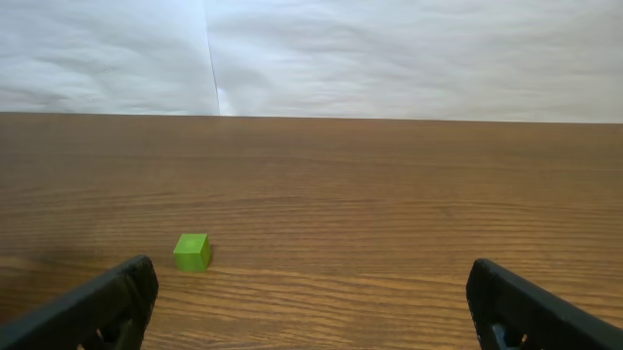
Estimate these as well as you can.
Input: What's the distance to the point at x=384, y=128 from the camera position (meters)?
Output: Roughly 0.595 m.
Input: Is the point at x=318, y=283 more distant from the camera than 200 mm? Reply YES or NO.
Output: YES.
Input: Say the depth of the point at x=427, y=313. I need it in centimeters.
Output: Roughly 27.4 cm.
